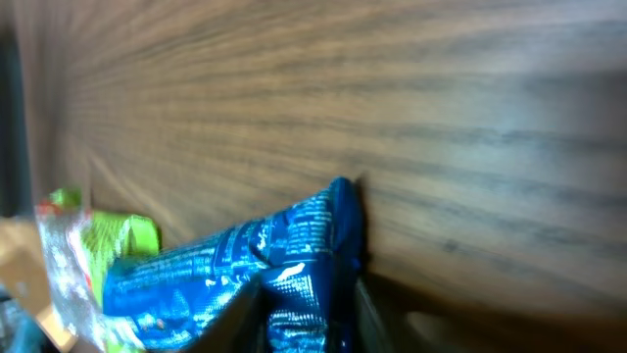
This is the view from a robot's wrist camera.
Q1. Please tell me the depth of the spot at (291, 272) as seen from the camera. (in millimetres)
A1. The depth is 80 millimetres.

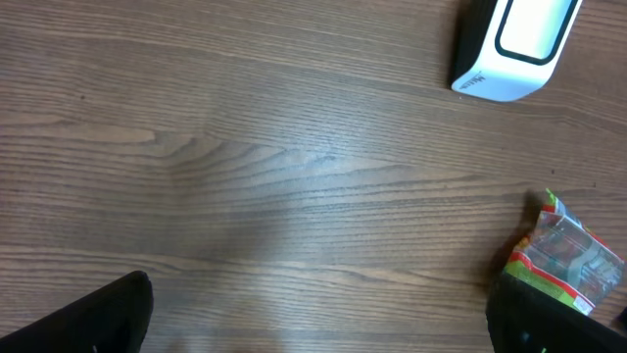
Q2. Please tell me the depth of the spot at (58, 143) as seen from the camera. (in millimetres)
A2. The depth is 302 millimetres.

